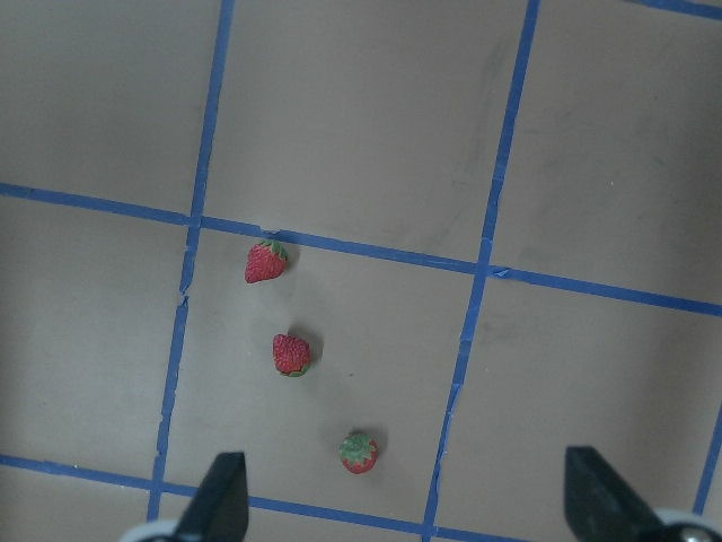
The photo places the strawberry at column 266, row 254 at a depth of 41 cm.
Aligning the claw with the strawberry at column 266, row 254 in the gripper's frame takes 9 cm to the left and 5 cm up.
